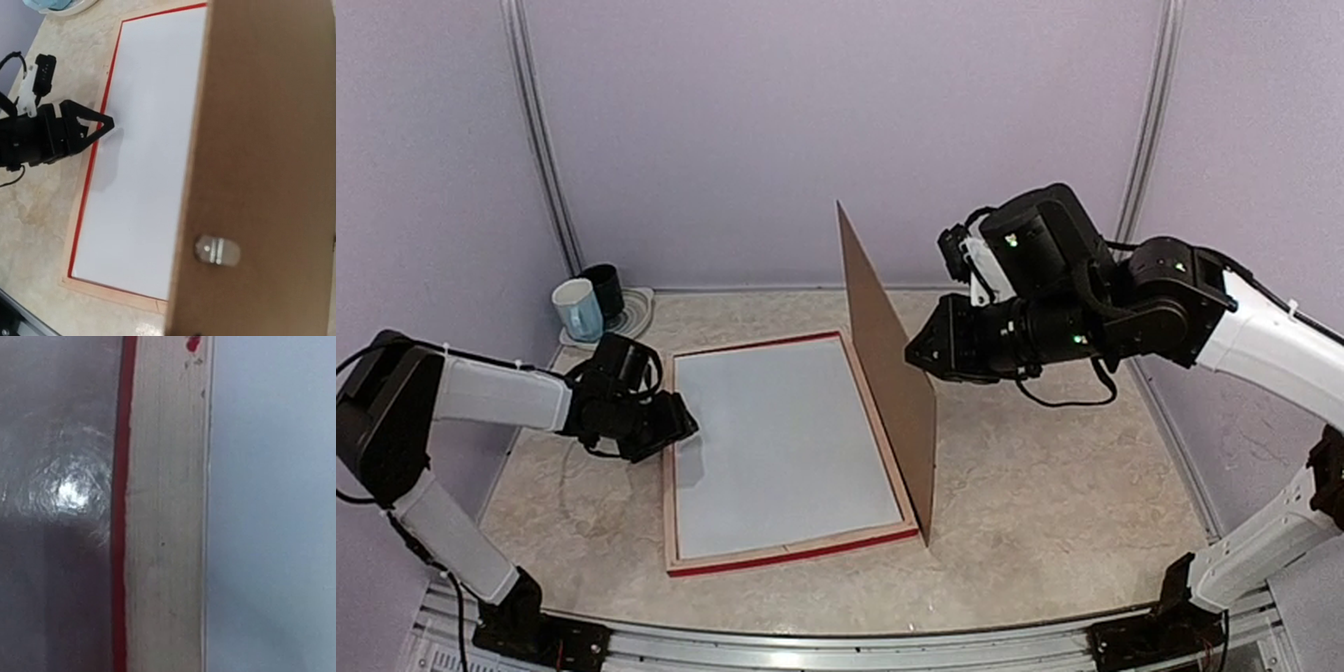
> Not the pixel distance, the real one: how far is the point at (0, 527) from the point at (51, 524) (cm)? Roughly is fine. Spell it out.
One centimetre.
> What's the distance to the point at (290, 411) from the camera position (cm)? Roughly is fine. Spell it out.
Twelve centimetres.
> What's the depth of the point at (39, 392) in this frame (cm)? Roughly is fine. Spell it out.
Eleven centimetres.
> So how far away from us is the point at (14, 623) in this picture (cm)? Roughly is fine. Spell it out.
Ten centimetres.
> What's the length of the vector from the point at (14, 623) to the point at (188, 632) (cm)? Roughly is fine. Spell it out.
Four centimetres.
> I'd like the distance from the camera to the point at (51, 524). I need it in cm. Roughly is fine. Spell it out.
Ten centimetres.
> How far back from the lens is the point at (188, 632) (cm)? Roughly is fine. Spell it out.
Ten centimetres.
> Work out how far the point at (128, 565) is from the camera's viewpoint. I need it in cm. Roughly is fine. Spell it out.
Ten centimetres.
